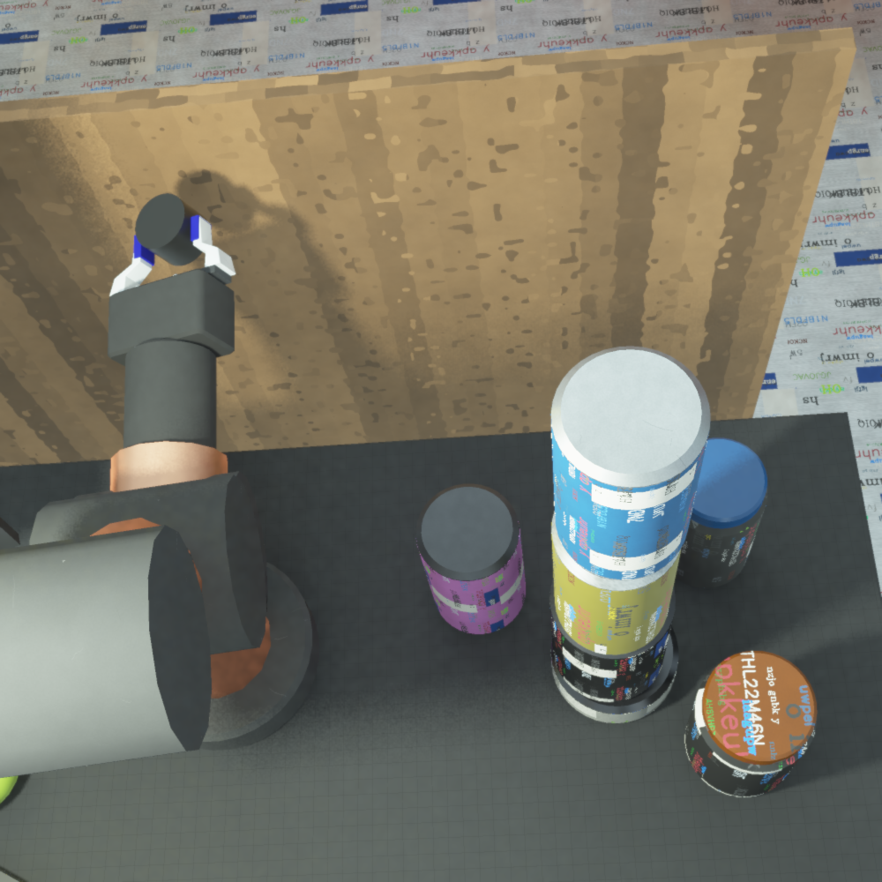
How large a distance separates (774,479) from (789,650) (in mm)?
128

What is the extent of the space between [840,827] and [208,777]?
42.1 centimetres

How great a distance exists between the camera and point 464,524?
2.611ft

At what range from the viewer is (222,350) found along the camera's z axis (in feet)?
2.937

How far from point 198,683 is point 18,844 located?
1.178 feet

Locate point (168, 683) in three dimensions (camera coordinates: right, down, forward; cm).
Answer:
(-11.7, 10.4, 54.0)

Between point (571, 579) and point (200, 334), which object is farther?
point (200, 334)

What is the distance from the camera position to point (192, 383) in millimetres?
864

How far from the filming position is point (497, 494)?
80.5cm

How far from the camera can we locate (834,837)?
80.9 cm

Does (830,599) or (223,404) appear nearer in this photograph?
(830,599)

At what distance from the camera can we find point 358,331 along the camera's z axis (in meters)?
1.218

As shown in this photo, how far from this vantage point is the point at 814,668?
2.812ft

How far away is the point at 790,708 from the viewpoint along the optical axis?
2.427ft

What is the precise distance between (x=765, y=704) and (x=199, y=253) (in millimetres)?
510

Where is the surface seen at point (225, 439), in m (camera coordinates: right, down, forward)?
(-0.244, -0.002, 1.425)

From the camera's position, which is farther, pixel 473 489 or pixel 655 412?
pixel 473 489

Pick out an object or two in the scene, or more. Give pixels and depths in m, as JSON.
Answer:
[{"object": "can", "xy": [473, 557], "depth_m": 0.786}]
